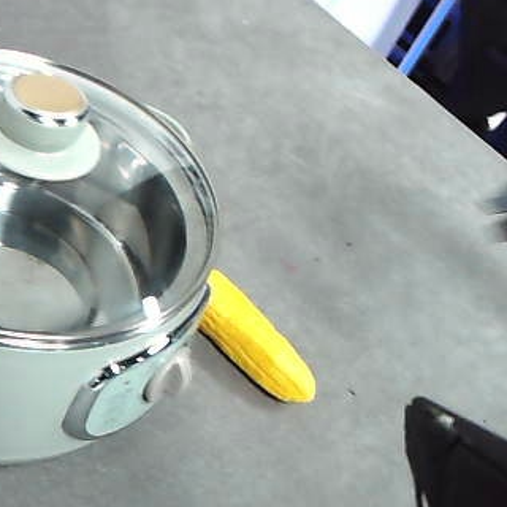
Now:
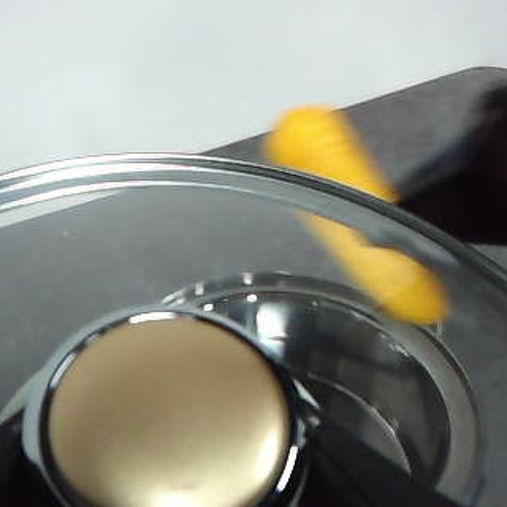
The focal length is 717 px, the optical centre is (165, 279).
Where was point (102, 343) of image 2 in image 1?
moved
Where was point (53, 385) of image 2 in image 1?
moved
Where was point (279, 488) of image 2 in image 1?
moved
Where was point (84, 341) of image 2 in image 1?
moved
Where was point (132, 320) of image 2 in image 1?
moved
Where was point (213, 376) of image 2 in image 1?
moved
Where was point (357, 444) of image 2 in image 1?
on the gripper
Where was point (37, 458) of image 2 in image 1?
on the gripper
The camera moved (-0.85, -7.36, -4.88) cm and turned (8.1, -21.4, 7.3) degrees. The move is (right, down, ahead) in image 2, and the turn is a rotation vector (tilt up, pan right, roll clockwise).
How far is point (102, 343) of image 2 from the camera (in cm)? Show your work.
Same point in image 1: it moved, so can't triangulate
Depth: about 11.0 cm
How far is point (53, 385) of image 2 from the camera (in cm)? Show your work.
Same point in image 1: it moved, so can't triangulate
Depth: about 10.6 cm
